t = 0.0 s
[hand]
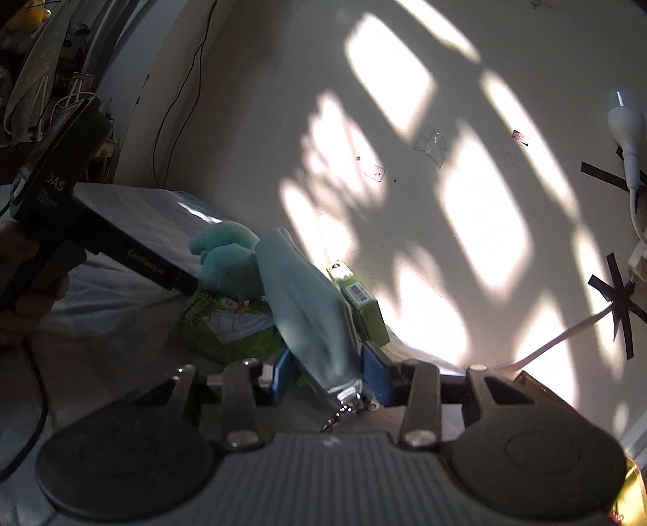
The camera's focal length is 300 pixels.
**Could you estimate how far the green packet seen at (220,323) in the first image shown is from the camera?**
The image puts the green packet seen at (220,323) in the first image shown at a depth of 25 cm.

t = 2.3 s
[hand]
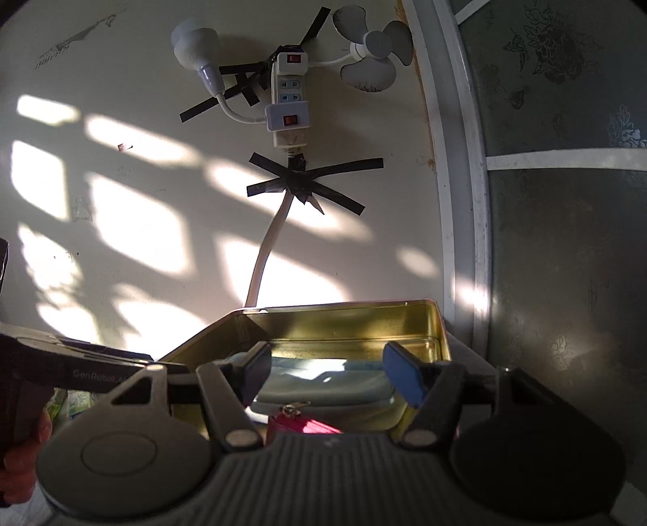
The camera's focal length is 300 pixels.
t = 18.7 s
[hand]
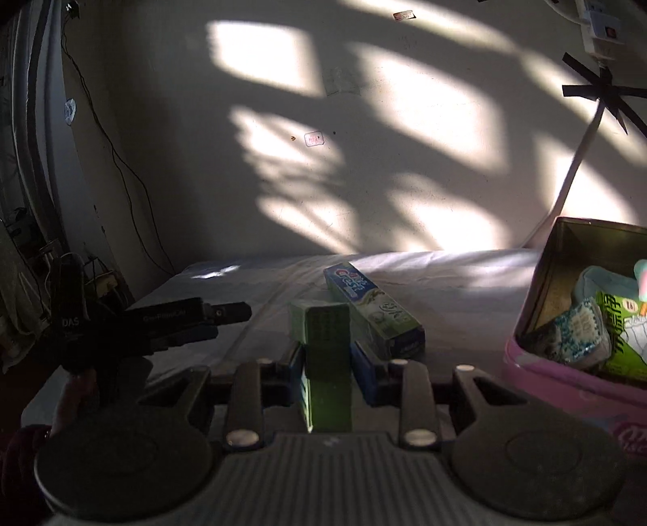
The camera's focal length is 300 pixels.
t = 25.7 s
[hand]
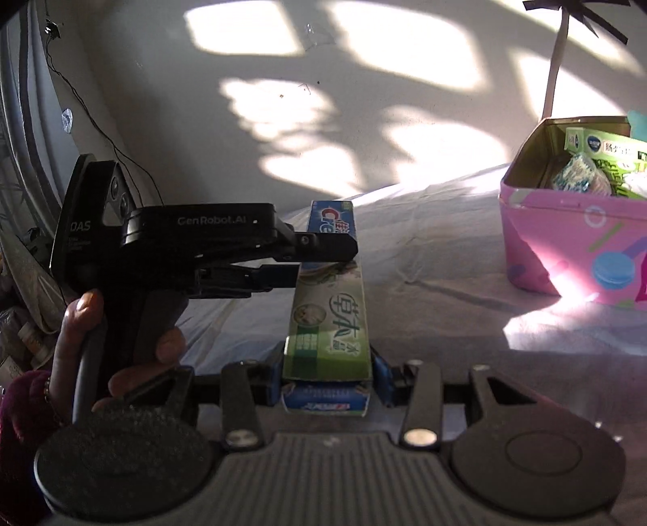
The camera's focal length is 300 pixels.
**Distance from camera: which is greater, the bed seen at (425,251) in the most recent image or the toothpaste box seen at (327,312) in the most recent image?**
Comparing the bed seen at (425,251) in the most recent image with the toothpaste box seen at (327,312) in the most recent image, the object at greater depth is the bed.

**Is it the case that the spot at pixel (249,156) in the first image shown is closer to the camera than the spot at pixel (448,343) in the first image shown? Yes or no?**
No

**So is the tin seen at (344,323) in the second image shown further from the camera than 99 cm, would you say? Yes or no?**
No

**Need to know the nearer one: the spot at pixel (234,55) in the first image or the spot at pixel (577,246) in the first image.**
Between the spot at pixel (234,55) in the first image and the spot at pixel (577,246) in the first image, the one that comes first in depth is the spot at pixel (577,246) in the first image.

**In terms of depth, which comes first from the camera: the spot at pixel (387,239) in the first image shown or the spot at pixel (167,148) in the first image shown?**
Checking the spot at pixel (387,239) in the first image shown against the spot at pixel (167,148) in the first image shown, the one with less depth is the spot at pixel (387,239) in the first image shown.

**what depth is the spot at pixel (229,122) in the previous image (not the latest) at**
The spot at pixel (229,122) in the previous image (not the latest) is at a depth of 51 cm.

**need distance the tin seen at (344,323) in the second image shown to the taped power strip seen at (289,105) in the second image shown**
The straight-line distance between the tin seen at (344,323) in the second image shown and the taped power strip seen at (289,105) in the second image shown is 33 cm.

